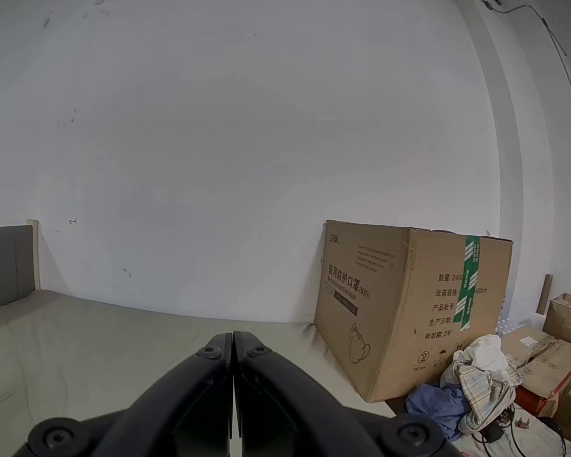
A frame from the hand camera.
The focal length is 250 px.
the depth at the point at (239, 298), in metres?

Roughly 1.117 meters.

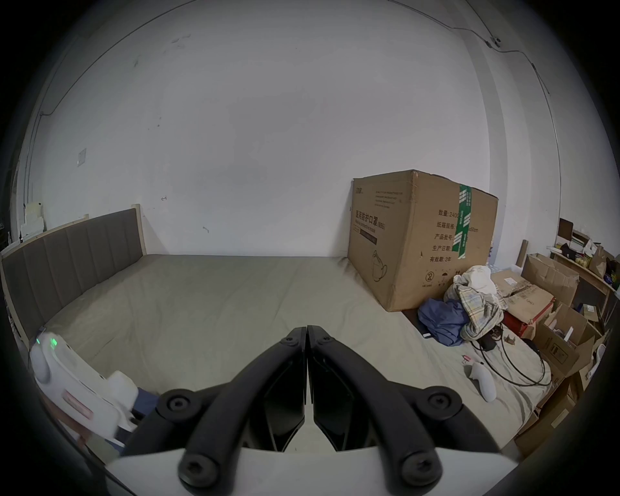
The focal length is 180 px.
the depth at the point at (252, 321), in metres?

Roughly 0.537 meters.

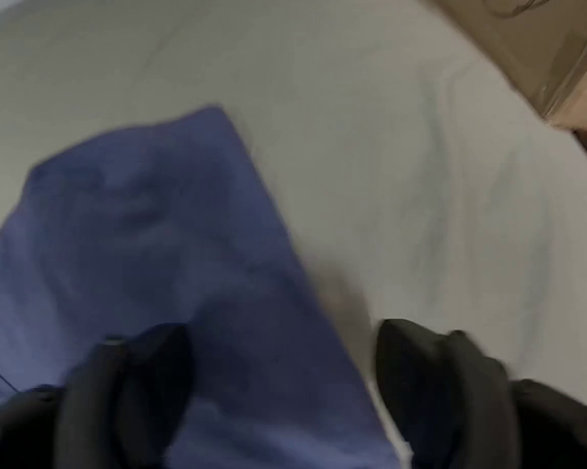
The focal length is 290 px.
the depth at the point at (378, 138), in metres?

Roughly 0.162 meters.

